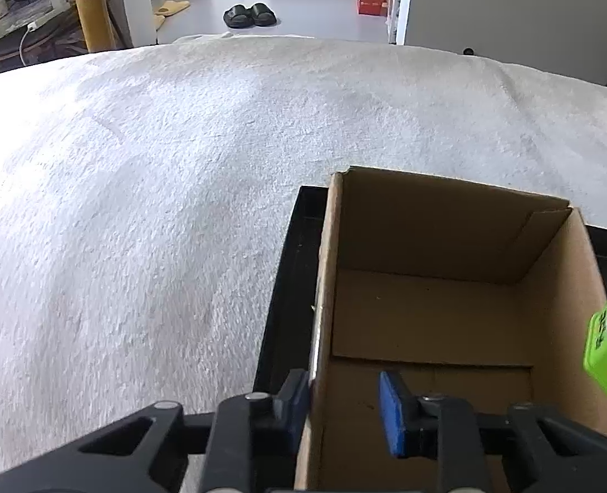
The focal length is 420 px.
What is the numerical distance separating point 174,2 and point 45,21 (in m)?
1.307

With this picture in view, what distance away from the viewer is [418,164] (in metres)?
0.403

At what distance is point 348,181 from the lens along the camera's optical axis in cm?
22.8

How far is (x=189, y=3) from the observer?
2.185 m

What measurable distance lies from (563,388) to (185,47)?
699 millimetres

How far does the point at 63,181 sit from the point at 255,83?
0.274 metres

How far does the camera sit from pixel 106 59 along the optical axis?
0.629m

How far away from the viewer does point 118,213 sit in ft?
1.196

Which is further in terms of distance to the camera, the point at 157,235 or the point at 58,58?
the point at 58,58

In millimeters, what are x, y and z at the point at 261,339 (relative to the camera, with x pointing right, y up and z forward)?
(-29, -62, 275)

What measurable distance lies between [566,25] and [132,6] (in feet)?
5.740

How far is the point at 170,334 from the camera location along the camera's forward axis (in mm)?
277

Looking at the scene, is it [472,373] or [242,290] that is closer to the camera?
[472,373]

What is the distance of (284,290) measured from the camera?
0.288m

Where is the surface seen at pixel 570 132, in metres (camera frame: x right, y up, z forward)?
(0.351, 0.162, 0.455)

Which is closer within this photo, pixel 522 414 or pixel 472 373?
pixel 522 414

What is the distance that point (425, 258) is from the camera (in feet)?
0.906
